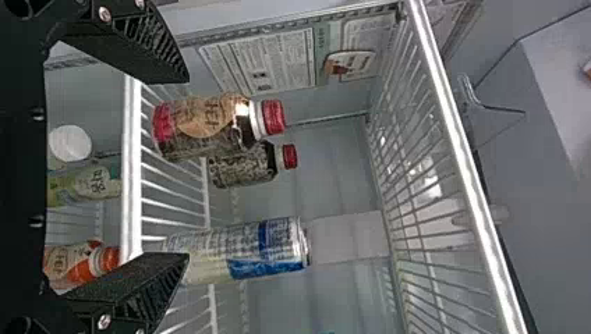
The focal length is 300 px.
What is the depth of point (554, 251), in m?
0.418
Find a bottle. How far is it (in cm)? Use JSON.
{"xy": [251, 167], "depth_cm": 43.4}
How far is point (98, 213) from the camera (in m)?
0.612
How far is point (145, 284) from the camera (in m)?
0.124
